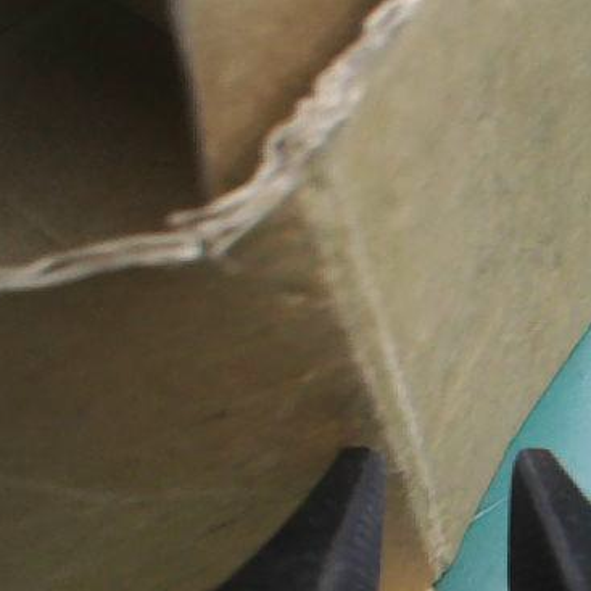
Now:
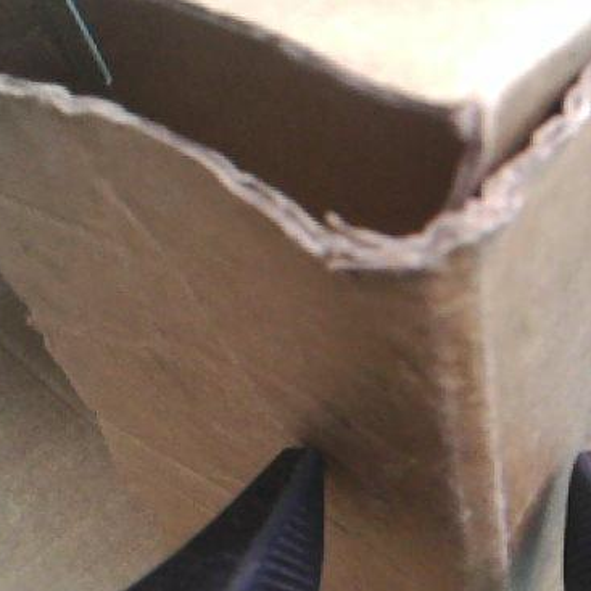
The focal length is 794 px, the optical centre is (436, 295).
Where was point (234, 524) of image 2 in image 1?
on the gripper
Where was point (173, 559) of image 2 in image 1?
on the gripper
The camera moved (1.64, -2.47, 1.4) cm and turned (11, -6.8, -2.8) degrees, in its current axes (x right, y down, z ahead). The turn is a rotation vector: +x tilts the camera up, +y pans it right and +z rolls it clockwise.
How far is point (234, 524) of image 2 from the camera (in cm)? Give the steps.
In image 1: it moves with the camera, so can't triangulate
Estimated depth ≈ 9.3 cm
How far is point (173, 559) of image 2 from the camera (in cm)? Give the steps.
In image 1: it moves with the camera, so can't triangulate
Estimated depth ≈ 8.6 cm
